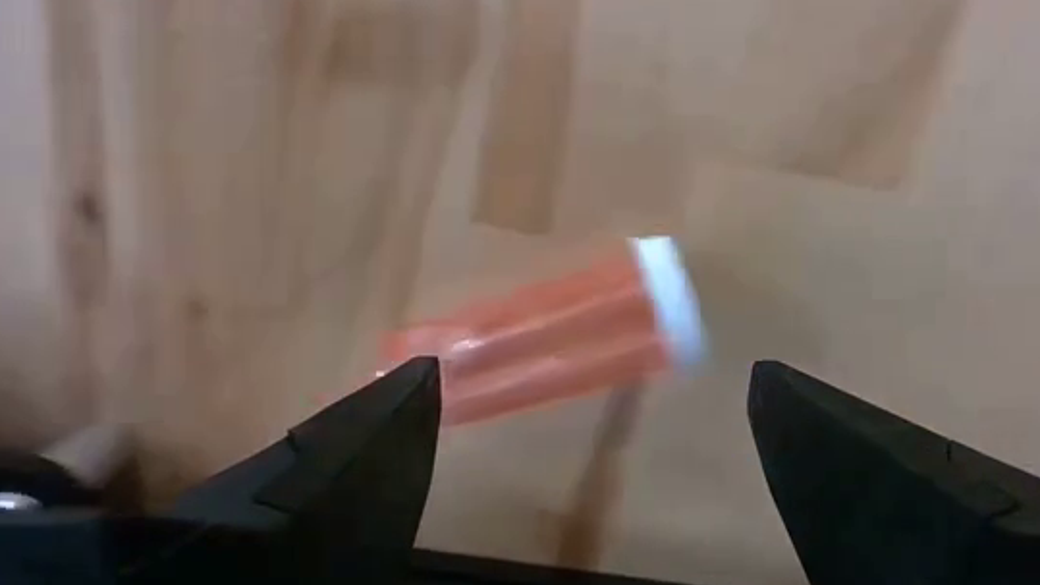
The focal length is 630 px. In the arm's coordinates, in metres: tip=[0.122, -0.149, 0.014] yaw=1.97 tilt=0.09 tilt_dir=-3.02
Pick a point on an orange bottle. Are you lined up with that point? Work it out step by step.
Orange bottle: pixel (599, 327)
Going straight down, the gripper lands at: (591, 326)
Offset right in the picture: about 0.002 m
Offset up in the picture: about 0.000 m
Picture right, in the arm's axes = (cos(yaw), sin(yaw)) = (cos(1.97), sin(1.97)) = (-0.389, 0.921)
Picture up, in the arm's axes = (-sin(yaw), cos(yaw)) = (-0.921, -0.389)
Move = offset right * picture right + offset up * picture up = 0.002 * (-0.389, 0.921) + 0.000 * (-0.921, -0.389) = (-0.001, 0.002) m
Target = tip + move = (0.122, -0.149) + (-0.001, 0.002) = (0.121, -0.147) m
Length of the move = sqrt((-0.001)^2 + 0.002^2) = 0.002 m
Lined up (within 0.02 m)? 0.002 < 0.02, so yes
